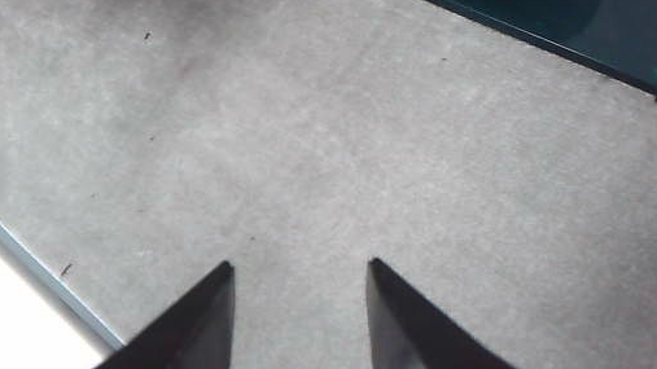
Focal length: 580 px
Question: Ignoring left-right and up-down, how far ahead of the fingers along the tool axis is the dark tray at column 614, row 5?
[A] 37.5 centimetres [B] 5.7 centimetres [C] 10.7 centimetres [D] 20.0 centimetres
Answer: D

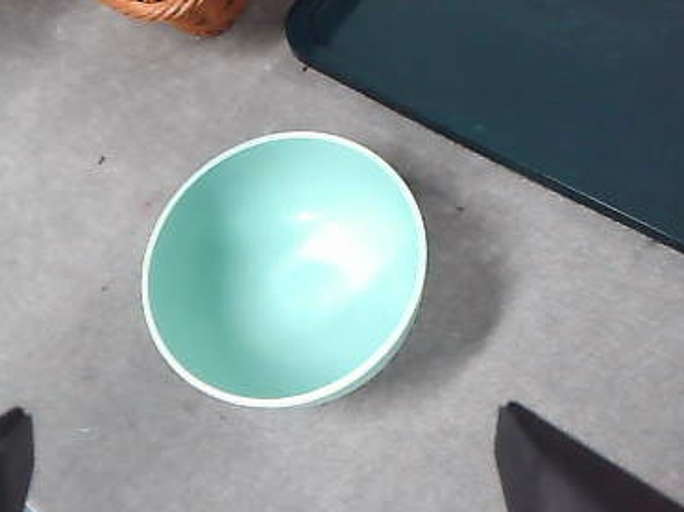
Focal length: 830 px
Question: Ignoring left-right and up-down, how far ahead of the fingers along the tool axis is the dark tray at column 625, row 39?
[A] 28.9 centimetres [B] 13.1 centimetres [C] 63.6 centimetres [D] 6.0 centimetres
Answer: A

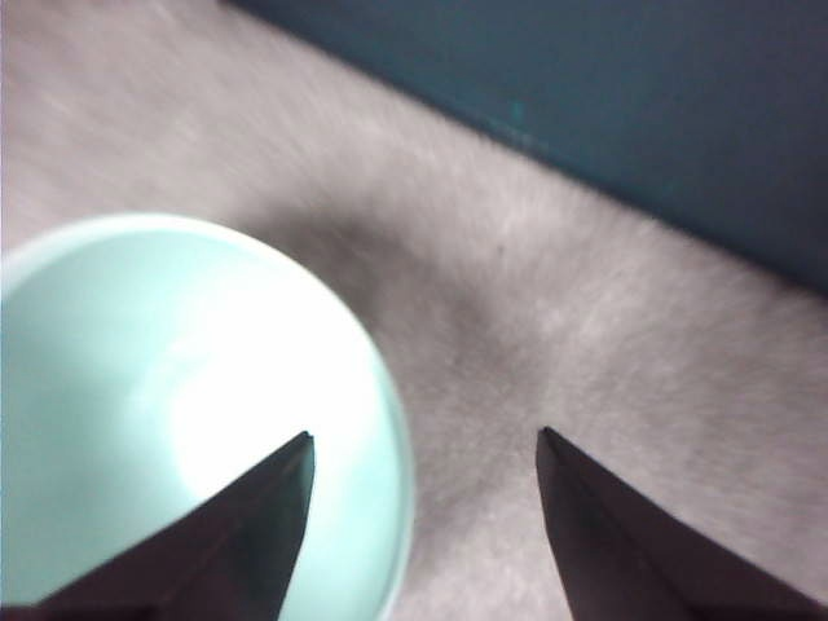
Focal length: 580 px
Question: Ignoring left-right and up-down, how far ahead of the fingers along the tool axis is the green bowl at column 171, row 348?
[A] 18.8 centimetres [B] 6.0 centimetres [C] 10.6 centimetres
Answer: B

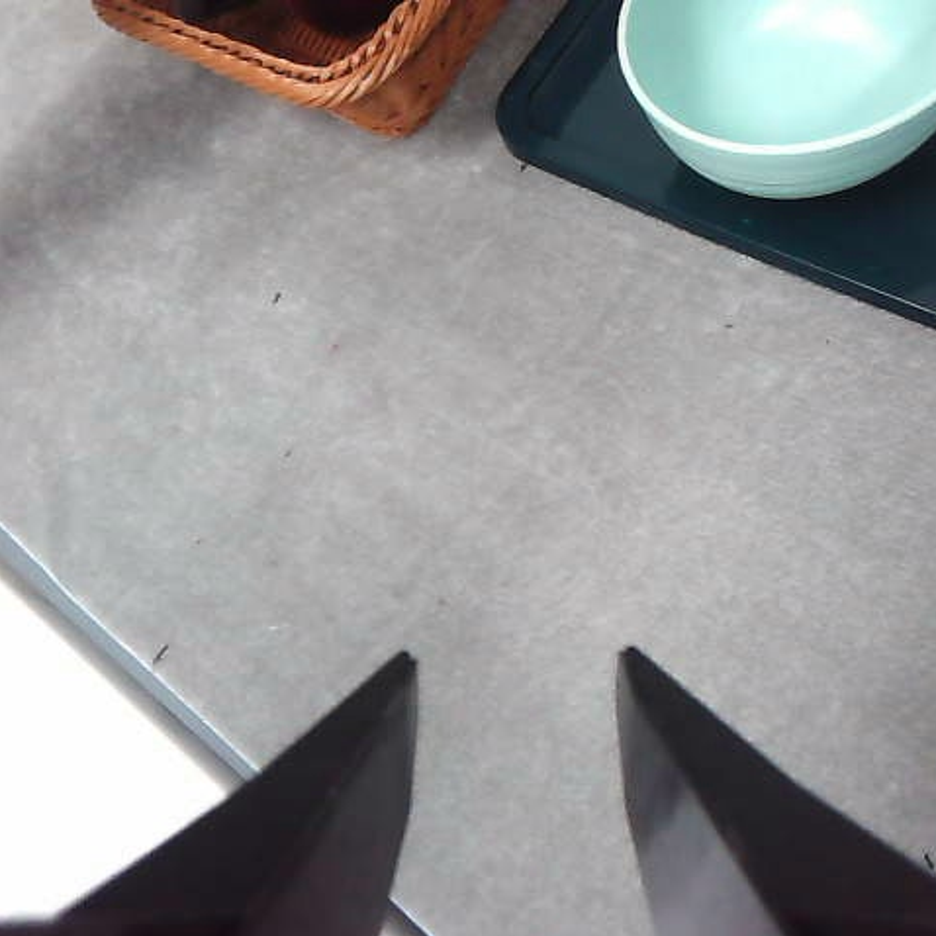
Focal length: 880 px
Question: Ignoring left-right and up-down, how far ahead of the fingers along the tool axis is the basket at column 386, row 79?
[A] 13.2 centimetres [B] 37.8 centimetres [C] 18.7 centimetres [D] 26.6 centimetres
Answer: D

